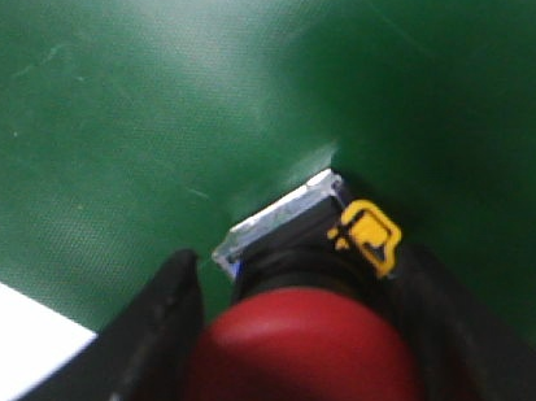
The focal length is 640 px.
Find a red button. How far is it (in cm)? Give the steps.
Location: (297, 369)
Opposite edges: (188, 369), (415, 369)
Apparent span = 415 - 188 = 227 px
Physical span ≈ 3.3 cm
Distance from the camera = focal length × physical span / apparent span = 640 × 3.3 / 227 = 9.3 cm
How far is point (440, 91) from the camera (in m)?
0.160
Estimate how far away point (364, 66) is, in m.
0.160
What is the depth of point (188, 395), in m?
0.090
